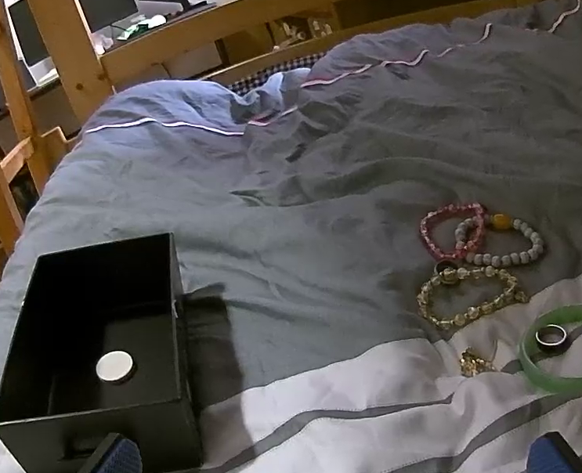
Which one is closer up, the spot at (272, 320) or the spot at (545, 472)?
spot at (545, 472)
Which one is closer up, the spot at (497, 82) or the spot at (572, 389)?
spot at (572, 389)
Which one is closer up, the spot at (113, 375) or the spot at (410, 76)?
spot at (113, 375)
What's the spatial distance between the spot at (545, 472) and the spot at (572, 389)? In cm, please.
17
